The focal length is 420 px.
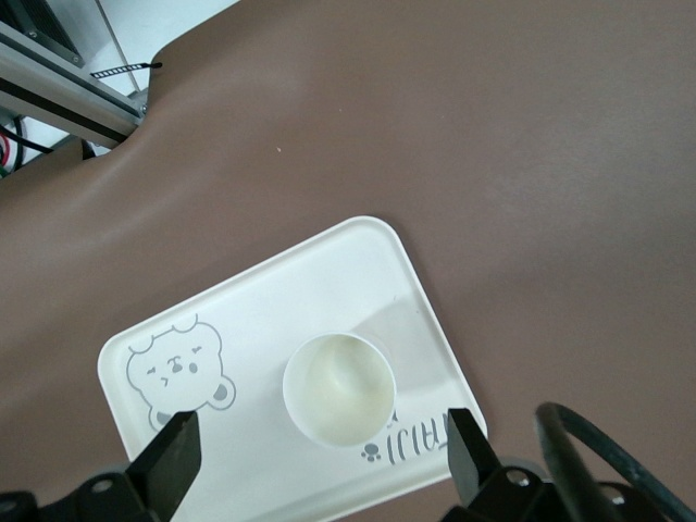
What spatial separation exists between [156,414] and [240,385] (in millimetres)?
91

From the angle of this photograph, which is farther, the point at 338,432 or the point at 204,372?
the point at 204,372

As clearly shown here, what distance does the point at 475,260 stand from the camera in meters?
0.35

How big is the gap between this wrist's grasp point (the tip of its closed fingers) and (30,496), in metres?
0.09

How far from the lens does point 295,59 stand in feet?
1.25

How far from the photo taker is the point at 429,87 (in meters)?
0.36

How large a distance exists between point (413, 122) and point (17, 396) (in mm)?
473

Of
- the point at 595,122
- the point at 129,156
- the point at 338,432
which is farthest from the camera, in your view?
the point at 129,156

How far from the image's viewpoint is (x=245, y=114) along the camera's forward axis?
38.9 cm

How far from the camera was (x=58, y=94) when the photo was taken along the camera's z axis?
1.024 ft

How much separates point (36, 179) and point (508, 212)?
46.0 centimetres

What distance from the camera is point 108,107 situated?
357mm

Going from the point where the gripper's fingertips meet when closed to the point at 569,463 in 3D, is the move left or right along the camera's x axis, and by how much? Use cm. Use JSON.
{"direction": "right", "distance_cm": 6.3}

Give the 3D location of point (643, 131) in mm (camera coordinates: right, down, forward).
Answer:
(229, -103, 325)

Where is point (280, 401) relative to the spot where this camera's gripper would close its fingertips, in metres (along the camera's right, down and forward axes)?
(-0.051, 0.063, 0.207)

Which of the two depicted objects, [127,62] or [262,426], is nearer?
[262,426]

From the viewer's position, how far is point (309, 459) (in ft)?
1.19

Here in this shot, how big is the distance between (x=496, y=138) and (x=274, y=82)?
20.4 cm

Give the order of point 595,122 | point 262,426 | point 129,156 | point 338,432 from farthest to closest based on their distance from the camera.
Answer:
point 129,156 → point 262,426 → point 595,122 → point 338,432

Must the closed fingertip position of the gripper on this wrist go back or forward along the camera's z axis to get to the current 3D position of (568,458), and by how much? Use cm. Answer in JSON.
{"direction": "back", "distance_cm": 6.2}

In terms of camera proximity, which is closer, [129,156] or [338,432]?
[338,432]

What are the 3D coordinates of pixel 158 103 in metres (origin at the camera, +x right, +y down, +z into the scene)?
(-0.185, -0.153, 0.401)

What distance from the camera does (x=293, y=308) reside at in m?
0.37

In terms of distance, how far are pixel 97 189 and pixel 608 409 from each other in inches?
19.40

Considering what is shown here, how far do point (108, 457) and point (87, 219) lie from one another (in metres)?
0.23

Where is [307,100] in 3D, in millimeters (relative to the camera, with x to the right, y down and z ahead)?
(-39, -146, 379)

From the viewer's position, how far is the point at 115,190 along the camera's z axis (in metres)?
0.41
